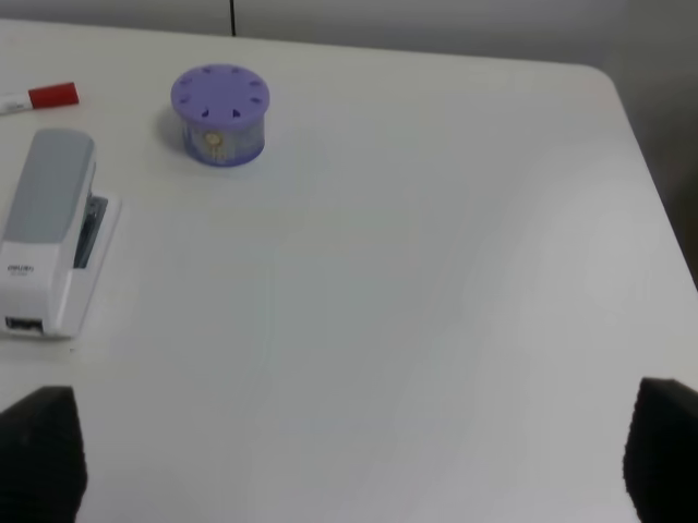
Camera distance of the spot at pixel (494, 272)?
~49.2 cm

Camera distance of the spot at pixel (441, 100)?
~62.0 cm

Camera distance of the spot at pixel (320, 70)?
~63.4 cm

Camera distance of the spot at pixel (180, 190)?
~51.9 cm

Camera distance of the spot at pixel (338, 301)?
~46.4 cm

